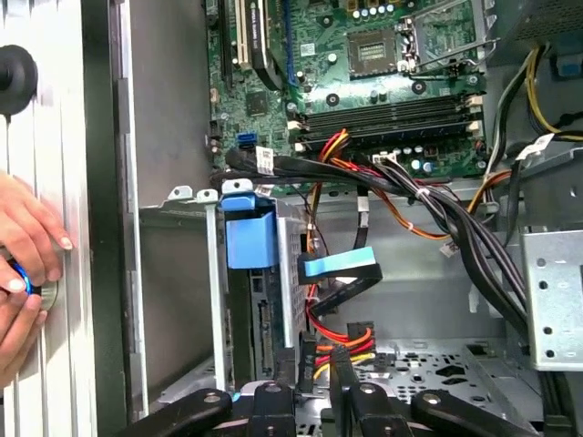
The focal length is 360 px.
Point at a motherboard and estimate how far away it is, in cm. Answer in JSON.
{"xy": [304, 70], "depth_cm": 33.2}
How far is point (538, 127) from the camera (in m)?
0.268
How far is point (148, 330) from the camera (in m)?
0.230
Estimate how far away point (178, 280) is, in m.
0.276
